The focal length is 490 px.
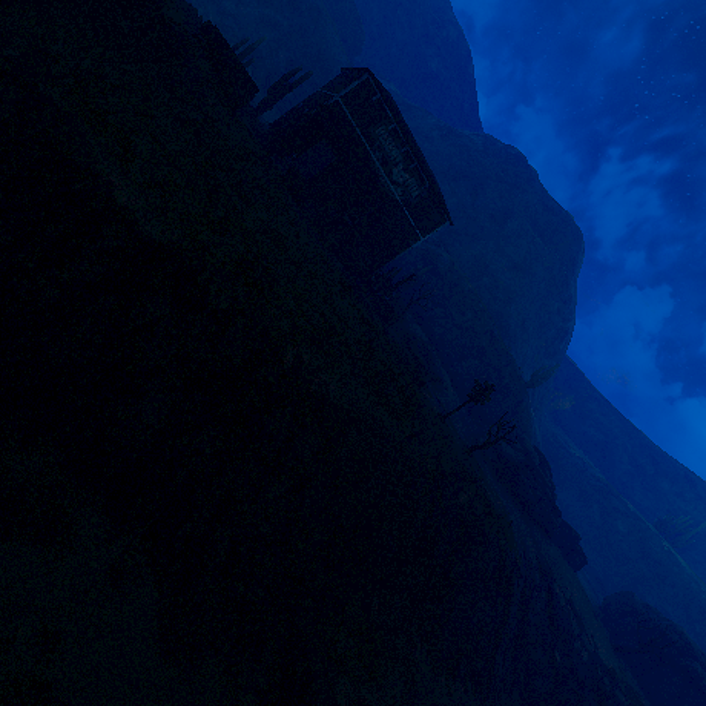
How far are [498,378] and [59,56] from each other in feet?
132

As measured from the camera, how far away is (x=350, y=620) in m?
15.9

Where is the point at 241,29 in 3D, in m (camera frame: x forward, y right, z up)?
(46.48, -10.66, 31.30)

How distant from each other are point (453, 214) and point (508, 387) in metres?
24.0

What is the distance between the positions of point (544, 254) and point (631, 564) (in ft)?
132

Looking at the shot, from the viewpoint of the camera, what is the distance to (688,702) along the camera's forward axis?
34.2 meters

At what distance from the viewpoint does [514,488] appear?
35.4 meters

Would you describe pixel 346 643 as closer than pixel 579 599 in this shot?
Yes

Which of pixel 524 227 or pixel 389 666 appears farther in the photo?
pixel 524 227

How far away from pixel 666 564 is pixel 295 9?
76182mm

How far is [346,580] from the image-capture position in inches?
650

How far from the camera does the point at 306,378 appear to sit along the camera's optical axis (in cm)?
1618

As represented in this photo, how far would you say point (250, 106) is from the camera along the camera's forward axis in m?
33.5

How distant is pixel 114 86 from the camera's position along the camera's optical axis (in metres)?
14.7

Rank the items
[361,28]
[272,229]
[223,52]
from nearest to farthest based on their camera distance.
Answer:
1. [272,229]
2. [223,52]
3. [361,28]

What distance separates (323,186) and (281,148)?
320cm

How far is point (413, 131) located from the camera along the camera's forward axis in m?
68.2

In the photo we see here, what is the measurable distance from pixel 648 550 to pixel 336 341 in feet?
203

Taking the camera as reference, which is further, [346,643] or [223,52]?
[223,52]

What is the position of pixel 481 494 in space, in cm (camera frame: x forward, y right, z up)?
(2416, 635, -690)

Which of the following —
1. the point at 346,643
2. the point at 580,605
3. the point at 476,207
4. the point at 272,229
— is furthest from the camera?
the point at 476,207

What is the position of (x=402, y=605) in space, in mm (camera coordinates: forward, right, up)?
(18027, 1845, -8985)

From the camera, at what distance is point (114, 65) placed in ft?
52.0
